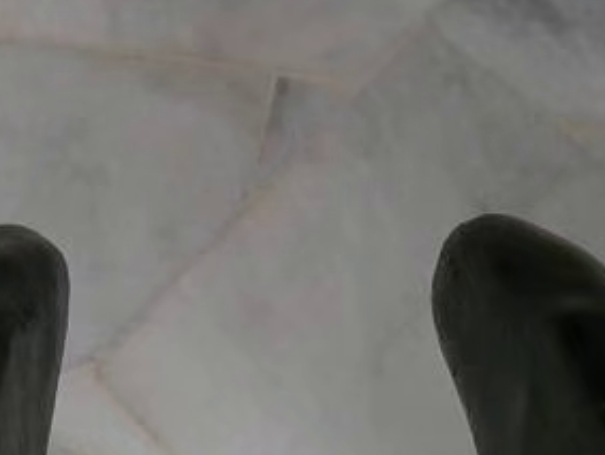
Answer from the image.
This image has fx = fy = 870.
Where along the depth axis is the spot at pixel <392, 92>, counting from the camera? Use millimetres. It's roughly 695 millimetres from the lens.
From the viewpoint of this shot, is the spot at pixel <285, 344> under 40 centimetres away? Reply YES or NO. NO.
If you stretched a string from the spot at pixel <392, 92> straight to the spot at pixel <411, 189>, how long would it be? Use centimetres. Approximately 7.8 centimetres.
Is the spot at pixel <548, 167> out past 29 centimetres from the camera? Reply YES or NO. YES.
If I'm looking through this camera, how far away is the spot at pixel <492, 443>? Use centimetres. It's roughly 9.2 centimetres from the lens.
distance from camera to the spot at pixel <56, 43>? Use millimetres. That's 736 millimetres.
